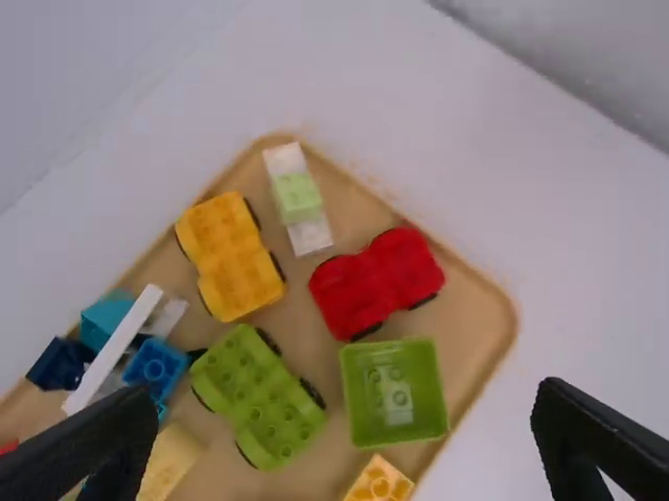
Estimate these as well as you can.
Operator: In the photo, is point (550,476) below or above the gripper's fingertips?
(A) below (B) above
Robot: A
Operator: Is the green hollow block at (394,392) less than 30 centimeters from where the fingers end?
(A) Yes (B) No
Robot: A
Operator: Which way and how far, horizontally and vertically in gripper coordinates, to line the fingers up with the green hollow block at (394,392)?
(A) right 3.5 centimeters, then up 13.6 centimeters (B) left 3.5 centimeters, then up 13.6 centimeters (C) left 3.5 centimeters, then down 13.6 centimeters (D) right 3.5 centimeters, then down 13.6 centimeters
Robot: D
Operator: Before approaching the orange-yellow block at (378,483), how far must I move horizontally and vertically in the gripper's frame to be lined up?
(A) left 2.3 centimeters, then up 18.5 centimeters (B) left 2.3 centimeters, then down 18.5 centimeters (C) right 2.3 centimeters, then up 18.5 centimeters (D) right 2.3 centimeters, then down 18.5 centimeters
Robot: D
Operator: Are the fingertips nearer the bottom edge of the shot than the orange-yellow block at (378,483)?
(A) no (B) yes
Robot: A
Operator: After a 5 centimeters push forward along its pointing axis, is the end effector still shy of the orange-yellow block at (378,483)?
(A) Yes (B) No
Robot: A
